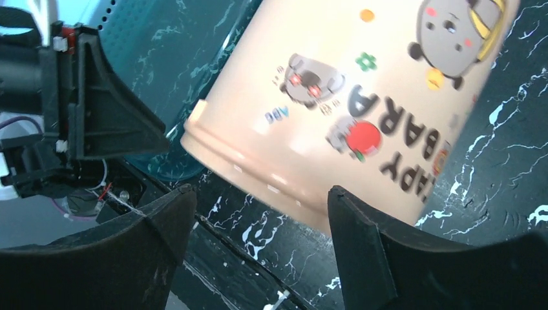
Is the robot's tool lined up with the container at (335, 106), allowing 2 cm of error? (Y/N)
N
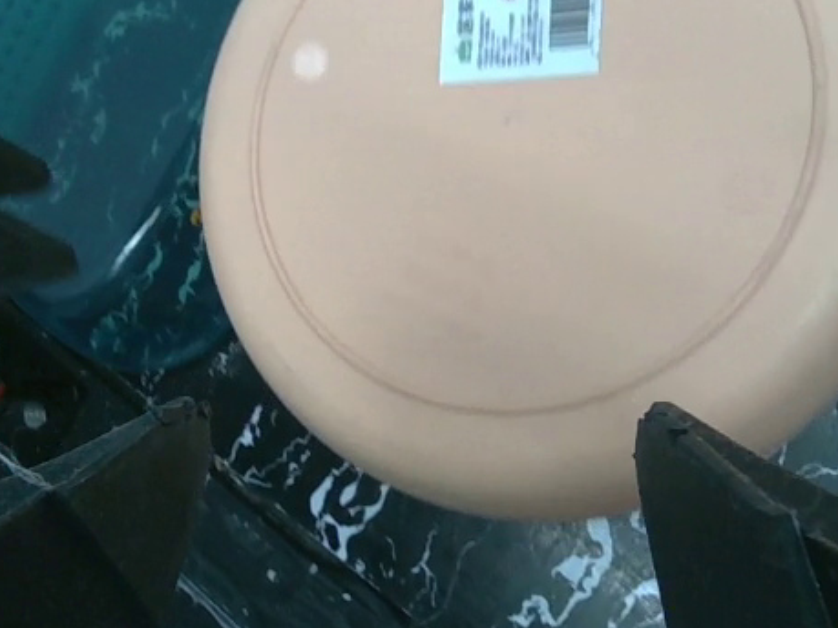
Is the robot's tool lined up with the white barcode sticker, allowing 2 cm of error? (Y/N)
N
